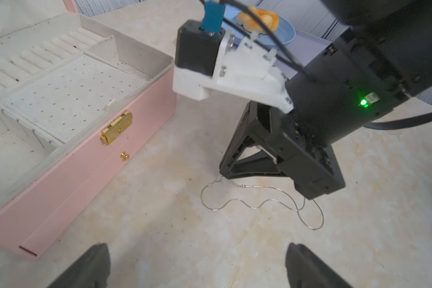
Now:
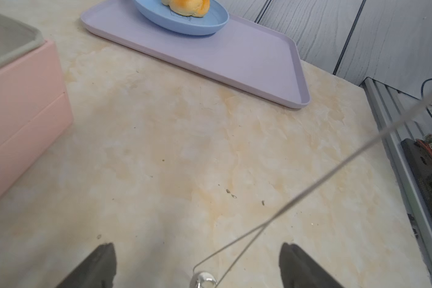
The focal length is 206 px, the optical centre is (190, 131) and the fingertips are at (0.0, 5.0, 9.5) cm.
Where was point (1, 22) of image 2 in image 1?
[153, 53]
